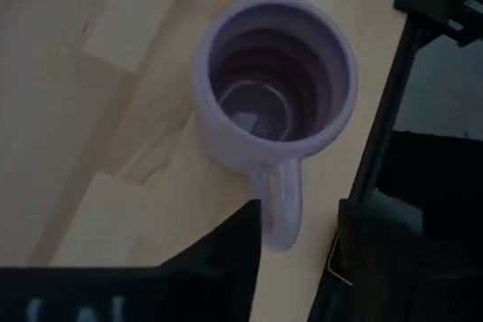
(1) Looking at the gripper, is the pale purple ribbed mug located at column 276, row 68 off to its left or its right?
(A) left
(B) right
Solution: A
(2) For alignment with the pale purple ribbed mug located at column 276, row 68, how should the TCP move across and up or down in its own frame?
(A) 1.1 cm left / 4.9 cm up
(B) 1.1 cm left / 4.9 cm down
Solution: A
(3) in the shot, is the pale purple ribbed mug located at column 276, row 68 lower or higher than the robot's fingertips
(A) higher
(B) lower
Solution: A
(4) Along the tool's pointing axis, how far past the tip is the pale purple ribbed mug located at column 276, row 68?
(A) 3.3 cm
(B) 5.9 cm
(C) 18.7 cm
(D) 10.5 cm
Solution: D
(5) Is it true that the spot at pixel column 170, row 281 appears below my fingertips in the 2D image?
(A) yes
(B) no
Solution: A
